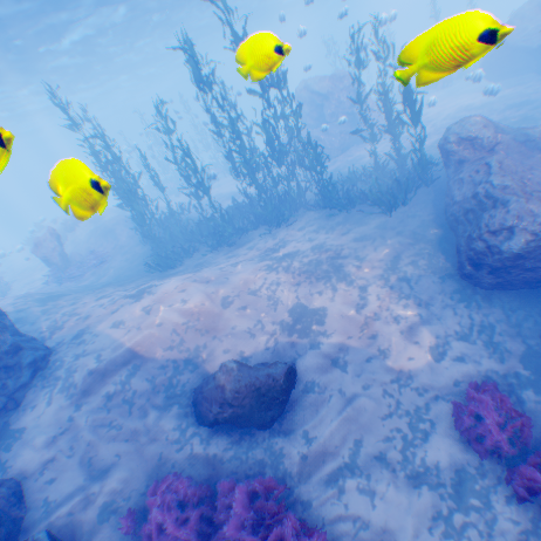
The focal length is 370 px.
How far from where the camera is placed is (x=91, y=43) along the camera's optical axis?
31.3 meters

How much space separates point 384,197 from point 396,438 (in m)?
8.42

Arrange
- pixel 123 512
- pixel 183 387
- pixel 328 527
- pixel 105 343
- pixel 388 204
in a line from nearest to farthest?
pixel 328 527
pixel 123 512
pixel 183 387
pixel 105 343
pixel 388 204

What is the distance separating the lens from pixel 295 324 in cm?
972

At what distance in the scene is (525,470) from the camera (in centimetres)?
577

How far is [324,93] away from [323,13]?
2079 inches

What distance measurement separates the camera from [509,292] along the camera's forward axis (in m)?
8.94

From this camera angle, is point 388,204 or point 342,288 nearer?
point 342,288

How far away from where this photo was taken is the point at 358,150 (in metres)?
23.1

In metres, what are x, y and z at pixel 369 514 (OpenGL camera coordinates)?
(1.72, -4.24, -6.10)

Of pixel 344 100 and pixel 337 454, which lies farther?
pixel 344 100

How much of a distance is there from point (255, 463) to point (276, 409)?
1150mm

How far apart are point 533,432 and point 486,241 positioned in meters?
4.32

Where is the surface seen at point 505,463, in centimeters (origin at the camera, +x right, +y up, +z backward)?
(428, -351, -631)

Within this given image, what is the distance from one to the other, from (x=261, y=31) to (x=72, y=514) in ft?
210

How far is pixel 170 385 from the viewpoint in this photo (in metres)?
9.02

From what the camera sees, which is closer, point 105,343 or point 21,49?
point 105,343

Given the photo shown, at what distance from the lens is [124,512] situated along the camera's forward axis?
7.05 meters

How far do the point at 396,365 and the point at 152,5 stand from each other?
3100 cm

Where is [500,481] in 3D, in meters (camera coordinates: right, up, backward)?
(4.03, -3.71, -6.06)

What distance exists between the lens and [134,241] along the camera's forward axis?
20919mm

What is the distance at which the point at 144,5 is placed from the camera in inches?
1094

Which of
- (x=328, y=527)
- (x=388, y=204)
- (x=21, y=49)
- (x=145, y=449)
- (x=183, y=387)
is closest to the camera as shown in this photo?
(x=328, y=527)
